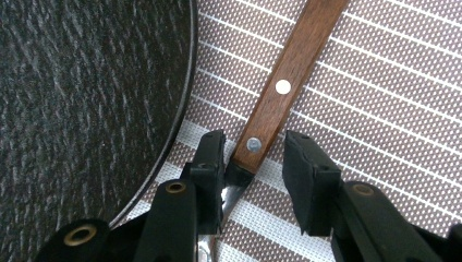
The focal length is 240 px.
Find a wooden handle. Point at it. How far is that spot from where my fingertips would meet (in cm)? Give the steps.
Where the fingertips would meet: pixel (249, 144), depth: about 11.2 cm
Wooden handle: pixel (283, 71), depth: about 9.0 cm
Forward = object depth - fingertip depth = 9.0 - 11.2 = -2.2 cm
Right of the fingertips: about 1.1 cm
Down from the fingertips: about -2.9 cm
Distance = sqrt(forward^2 + right^2 + down^2) = sqrt((-2.2)^2 + 1.1^2 + (-2.9)^2) = 3.8 cm
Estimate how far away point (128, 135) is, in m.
0.106
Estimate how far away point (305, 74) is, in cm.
9.1
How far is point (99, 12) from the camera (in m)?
0.115
